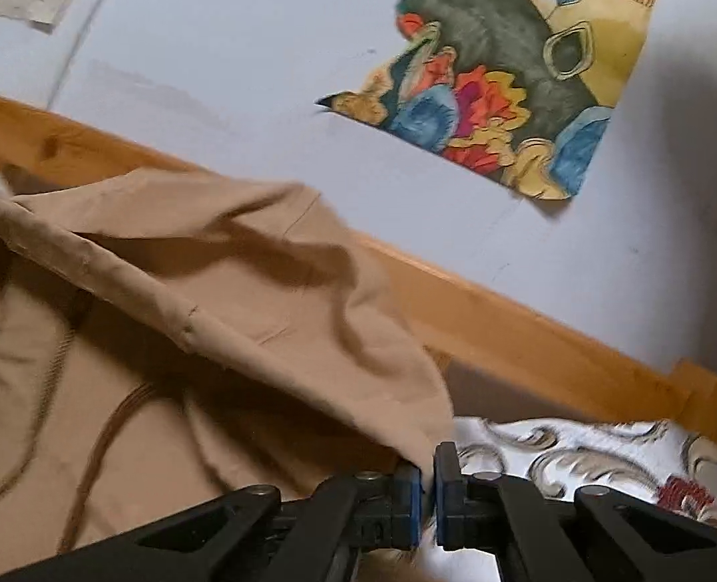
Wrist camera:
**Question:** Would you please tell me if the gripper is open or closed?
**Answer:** The gripper looks closed, with its fingertips nearly together at the edge of the tan cloth.

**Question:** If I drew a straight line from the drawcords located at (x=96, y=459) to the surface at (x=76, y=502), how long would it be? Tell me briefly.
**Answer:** That's roughly 0.026 metres.

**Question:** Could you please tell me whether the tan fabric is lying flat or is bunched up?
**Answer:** The tan fabric is bunched up, with loose folds and creases.

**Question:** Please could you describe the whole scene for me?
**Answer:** A black gripper is at the edge of a tan garment with cords, which is raised in front of a wooden rail. To the right is a white fabric with a scrolling pattern and a dark red flower. Behind them is a pale wall with a colourful picture on it.

